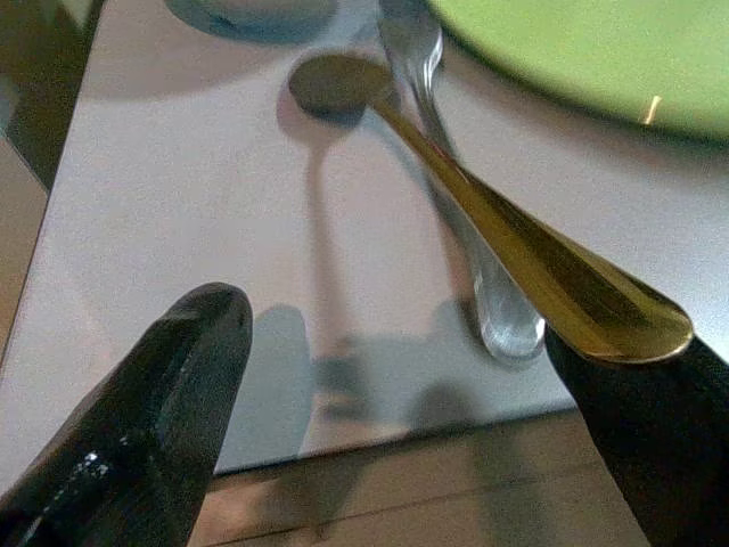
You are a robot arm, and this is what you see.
the spot at <340, 121> further from lens than the spot at <464, 405>
Return a boolean.

true

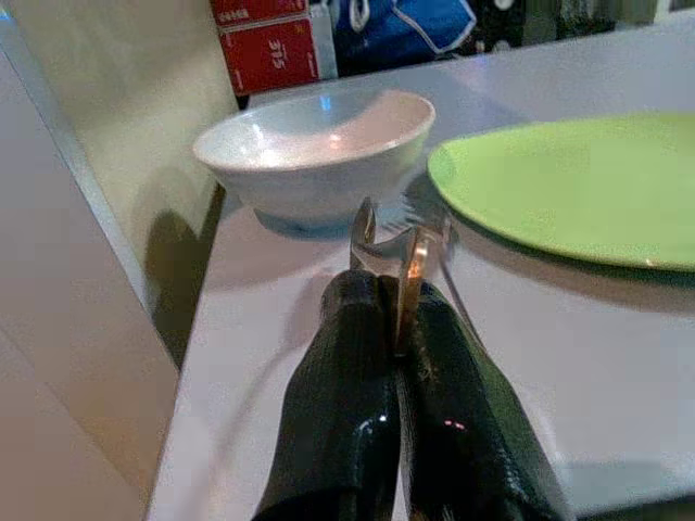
the spot at <236, 99> further from lens than the spot at <81, 125>
Return a boolean.

true

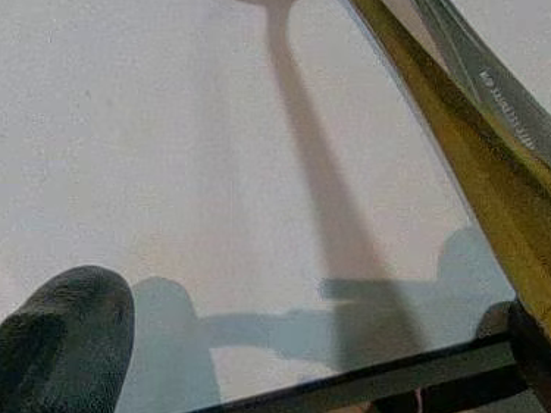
the steel fork seen at <500, 87> further from lens than the spot at <500, 149>
Return a boolean.

true

